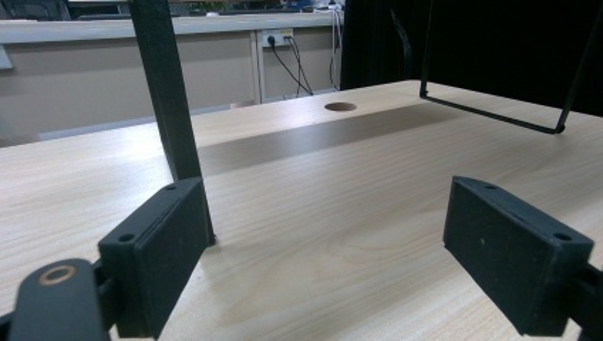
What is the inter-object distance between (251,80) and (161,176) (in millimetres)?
1269

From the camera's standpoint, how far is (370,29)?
55.05 inches

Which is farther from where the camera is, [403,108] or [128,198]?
[403,108]

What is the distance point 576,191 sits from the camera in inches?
8.45

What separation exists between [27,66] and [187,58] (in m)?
0.519

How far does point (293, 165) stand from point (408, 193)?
0.093m

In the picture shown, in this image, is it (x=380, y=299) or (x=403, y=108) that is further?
(x=403, y=108)

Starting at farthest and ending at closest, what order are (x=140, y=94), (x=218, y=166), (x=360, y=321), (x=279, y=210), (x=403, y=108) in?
(x=140, y=94)
(x=403, y=108)
(x=218, y=166)
(x=279, y=210)
(x=360, y=321)

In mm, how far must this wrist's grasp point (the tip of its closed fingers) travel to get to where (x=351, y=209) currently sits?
91

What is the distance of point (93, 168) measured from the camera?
0.840 ft

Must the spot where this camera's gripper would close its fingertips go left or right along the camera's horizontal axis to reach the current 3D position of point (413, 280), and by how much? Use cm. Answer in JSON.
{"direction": "right", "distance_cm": 4.4}

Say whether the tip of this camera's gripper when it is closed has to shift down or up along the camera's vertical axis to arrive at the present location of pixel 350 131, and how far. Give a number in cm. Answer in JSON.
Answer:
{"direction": "up", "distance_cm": 4.9}

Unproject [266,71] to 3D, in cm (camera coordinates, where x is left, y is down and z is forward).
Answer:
(16.2, -46.8, 144.9)

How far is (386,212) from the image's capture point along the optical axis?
0.646 ft

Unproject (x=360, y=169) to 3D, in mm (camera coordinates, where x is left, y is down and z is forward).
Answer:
(-47, -1, 247)

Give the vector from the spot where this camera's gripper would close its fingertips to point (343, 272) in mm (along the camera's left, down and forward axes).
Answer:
(-11, 43, 39)

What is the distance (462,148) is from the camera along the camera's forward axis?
281mm

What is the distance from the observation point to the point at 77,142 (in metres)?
0.306

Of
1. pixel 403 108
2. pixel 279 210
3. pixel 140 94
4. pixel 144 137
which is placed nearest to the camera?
pixel 279 210

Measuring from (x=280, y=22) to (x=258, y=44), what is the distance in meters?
0.143

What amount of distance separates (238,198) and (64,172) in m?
0.155

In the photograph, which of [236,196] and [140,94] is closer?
[236,196]

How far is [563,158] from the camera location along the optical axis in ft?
0.855

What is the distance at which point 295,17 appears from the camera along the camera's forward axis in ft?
4.645

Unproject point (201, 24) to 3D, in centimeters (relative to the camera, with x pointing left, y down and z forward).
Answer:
(39.9, -58.5, 122.7)

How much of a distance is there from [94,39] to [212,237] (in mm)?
1234

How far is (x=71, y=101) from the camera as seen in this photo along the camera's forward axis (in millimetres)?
1133
